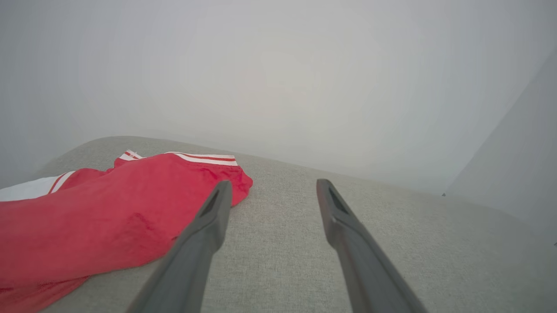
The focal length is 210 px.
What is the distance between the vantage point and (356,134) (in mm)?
613

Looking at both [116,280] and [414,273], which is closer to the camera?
[116,280]

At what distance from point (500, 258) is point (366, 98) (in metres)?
0.42

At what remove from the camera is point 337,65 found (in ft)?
1.72

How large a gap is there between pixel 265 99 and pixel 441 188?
26.50 inches

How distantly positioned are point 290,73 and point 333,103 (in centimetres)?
14.0

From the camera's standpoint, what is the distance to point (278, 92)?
0.55 metres

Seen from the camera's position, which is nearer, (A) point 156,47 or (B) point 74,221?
(B) point 74,221

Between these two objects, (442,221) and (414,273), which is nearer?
(414,273)

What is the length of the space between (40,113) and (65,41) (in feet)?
0.78

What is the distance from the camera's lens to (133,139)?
16.71 inches

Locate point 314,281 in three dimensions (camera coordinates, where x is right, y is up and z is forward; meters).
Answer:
(0.041, -0.142, 0.231)

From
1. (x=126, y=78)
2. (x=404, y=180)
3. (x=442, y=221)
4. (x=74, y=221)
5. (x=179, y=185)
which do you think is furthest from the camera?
(x=404, y=180)

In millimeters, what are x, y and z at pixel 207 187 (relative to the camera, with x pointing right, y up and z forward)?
(-86, -45, 265)

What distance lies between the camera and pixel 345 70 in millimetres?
530

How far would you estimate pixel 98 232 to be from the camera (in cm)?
18.0

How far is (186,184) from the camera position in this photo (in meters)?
0.25

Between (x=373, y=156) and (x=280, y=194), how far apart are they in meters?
0.42

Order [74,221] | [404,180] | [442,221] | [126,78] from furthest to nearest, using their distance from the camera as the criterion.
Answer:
[404,180] > [126,78] > [442,221] > [74,221]

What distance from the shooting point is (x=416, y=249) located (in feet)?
1.00

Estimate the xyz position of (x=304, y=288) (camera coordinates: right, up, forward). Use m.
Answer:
(0.029, -0.145, 0.222)

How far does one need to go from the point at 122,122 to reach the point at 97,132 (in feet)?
0.29

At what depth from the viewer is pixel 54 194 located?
21.4cm
